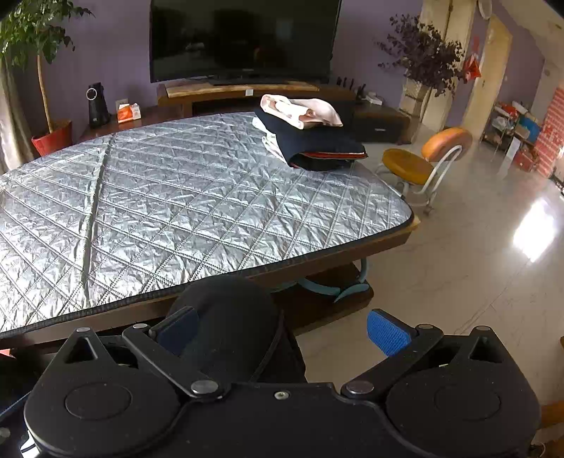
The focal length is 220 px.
Input: How far is the spot at pixel (323, 56) from where the picture was taken?
Output: I'd estimate 91.6 centimetres.
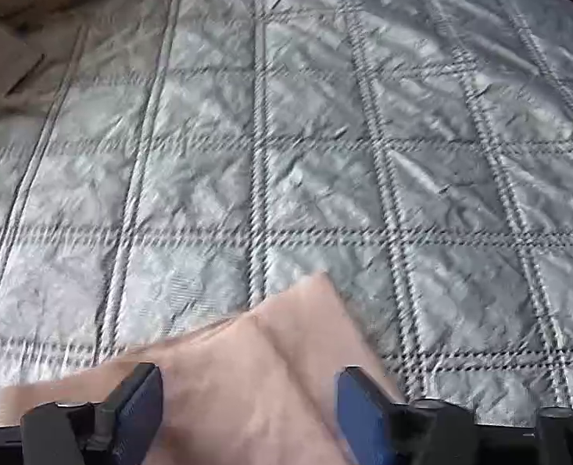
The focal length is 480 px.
Input: How far is the spot at pixel (76, 126) from where the picture was taken?
Output: I'd estimate 18.5 centimetres.
